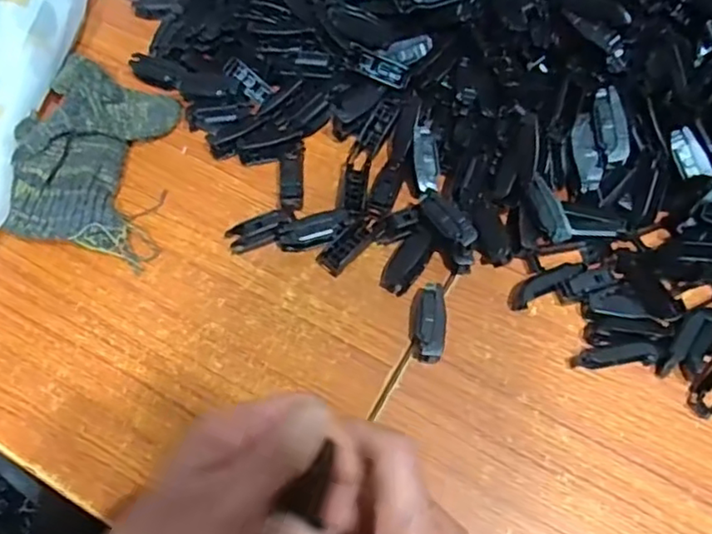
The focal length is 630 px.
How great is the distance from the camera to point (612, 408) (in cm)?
38.3

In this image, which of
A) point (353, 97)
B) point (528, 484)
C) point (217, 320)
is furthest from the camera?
point (353, 97)

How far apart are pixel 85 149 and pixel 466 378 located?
0.994 ft

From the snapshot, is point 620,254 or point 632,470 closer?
point 632,470

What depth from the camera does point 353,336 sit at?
40.0 cm

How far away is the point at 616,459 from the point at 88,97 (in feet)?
1.383

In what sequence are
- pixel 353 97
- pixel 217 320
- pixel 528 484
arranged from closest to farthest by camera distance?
1. pixel 528 484
2. pixel 217 320
3. pixel 353 97

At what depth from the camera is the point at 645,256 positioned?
410mm

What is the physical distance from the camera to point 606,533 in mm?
350

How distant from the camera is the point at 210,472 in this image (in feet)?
0.855

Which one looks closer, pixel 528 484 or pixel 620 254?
pixel 528 484

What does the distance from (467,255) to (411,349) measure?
0.072 metres

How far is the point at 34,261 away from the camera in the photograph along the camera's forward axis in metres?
0.421

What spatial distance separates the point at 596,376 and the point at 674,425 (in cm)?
5.2

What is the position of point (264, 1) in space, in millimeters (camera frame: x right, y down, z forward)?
(-69, -200, 471)

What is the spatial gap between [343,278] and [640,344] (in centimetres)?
19.2

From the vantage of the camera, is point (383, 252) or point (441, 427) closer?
point (441, 427)

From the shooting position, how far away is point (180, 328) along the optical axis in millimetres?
401

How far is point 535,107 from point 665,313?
15.9cm

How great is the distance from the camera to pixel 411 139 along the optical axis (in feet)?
1.457

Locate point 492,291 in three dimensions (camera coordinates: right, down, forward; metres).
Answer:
(0.091, 0.016, 0.415)

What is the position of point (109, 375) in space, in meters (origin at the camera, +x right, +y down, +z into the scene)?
(-0.153, 0.067, 0.388)

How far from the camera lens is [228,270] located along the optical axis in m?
0.420
